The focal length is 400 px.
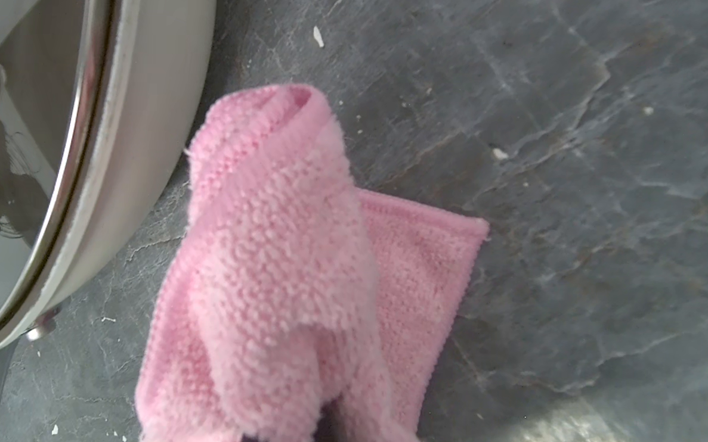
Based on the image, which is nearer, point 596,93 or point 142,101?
point 142,101

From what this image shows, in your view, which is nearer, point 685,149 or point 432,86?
point 685,149

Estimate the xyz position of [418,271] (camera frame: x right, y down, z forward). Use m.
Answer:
(0.020, 0.015, 0.139)

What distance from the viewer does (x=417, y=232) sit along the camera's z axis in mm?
141

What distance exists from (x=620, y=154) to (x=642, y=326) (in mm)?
46

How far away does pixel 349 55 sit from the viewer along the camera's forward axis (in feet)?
0.516

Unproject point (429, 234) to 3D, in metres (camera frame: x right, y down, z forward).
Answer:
(0.024, 0.004, 0.141)

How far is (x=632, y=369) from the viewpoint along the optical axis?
13.2cm

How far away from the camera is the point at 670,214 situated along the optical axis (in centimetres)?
12.5

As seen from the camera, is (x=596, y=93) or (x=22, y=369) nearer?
(x=596, y=93)

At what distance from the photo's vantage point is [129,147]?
10.6cm

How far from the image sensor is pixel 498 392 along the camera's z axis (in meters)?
0.147

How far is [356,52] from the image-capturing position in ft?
0.512

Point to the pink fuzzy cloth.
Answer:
[280,265]

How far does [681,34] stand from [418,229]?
8.4 cm

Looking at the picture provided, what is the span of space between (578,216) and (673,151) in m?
0.027

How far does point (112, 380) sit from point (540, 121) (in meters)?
0.268

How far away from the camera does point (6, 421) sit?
0.310m
